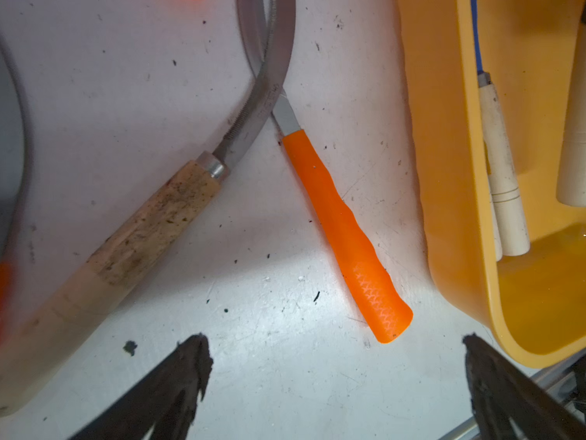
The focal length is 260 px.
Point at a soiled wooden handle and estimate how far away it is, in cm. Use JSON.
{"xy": [30, 356], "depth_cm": 11.0}
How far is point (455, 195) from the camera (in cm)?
15.2
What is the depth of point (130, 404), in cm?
6.4
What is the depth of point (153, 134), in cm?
14.1
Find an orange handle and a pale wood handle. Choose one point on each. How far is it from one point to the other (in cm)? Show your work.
Orange handle: at (387, 312), depth ≈ 17.2 cm
Pale wood handle: at (504, 183), depth ≈ 19.7 cm
Offset across the image ≈ 12.4 cm
Depth offset = 19.7 - 17.2 = 2.5 cm
Total distance = √(offset across the image² + depth offset²) = √(12.4² + 2.5²) = 12.6 cm
